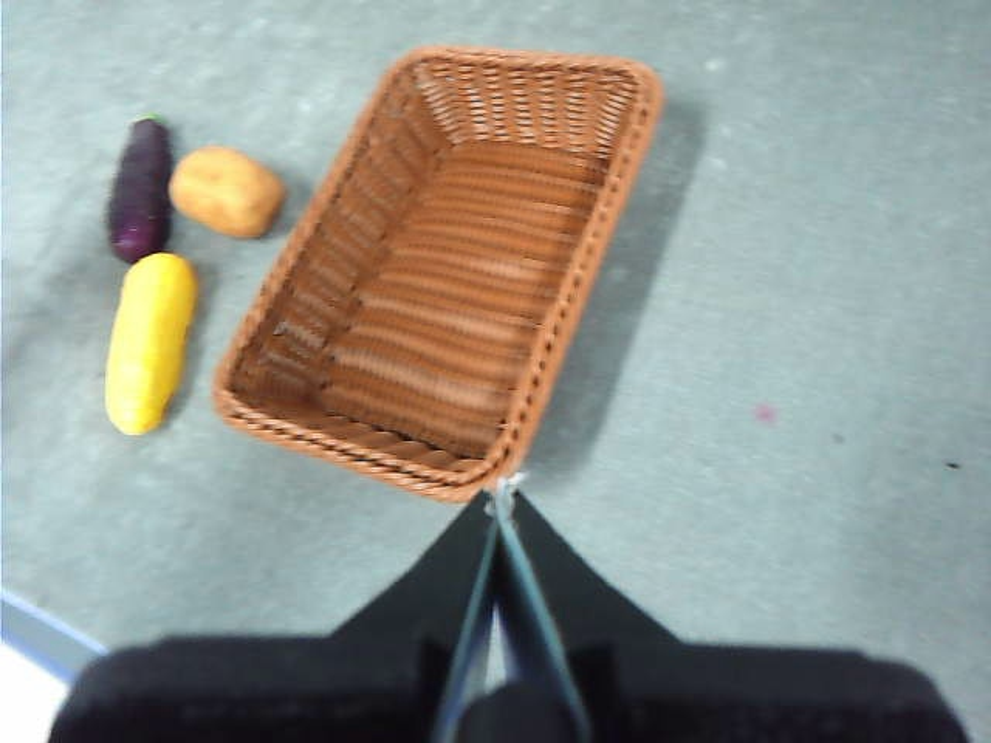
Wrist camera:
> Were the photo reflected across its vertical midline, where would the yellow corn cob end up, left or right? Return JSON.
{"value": "right"}
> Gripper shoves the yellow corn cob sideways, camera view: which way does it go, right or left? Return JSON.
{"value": "left"}
